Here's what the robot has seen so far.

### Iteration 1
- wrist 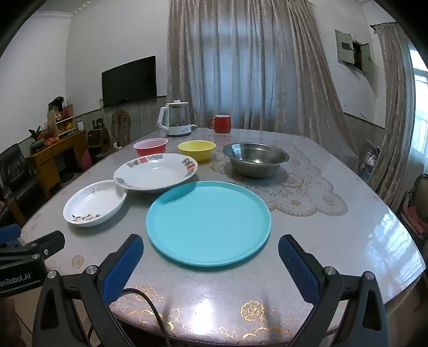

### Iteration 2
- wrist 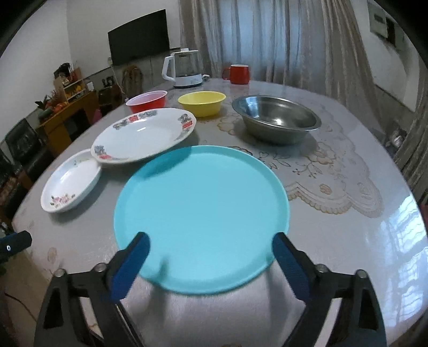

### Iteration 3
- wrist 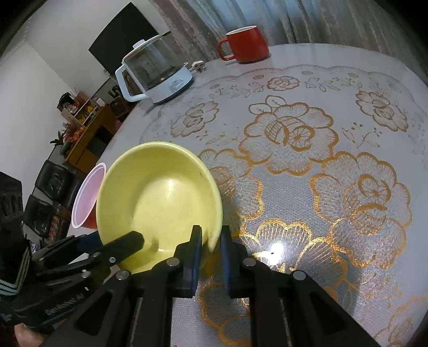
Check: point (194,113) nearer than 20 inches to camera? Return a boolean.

true

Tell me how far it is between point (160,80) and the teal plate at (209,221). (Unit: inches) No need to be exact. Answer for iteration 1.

approx. 86 inches

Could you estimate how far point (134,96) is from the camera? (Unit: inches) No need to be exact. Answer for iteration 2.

approx. 76 inches

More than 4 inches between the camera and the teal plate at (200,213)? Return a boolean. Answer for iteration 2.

true

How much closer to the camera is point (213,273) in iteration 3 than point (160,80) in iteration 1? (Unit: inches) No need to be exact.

65 inches

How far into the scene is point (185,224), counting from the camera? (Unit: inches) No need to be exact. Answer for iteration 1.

approx. 10 inches

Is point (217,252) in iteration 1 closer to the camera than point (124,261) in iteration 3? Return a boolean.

false

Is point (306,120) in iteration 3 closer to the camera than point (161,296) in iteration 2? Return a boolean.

false

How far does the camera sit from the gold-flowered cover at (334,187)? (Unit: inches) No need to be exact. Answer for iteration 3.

approx. 4 inches

